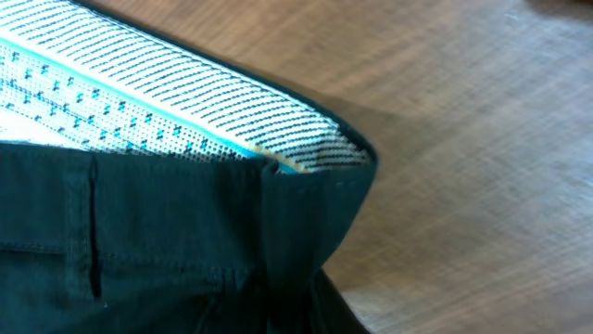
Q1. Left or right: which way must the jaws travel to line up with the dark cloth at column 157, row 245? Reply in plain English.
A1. The answer is left.

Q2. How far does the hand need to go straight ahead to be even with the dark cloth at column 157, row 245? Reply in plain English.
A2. 0.9 cm.

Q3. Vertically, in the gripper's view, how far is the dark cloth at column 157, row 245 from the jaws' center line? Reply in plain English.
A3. You need 0.5 cm up.

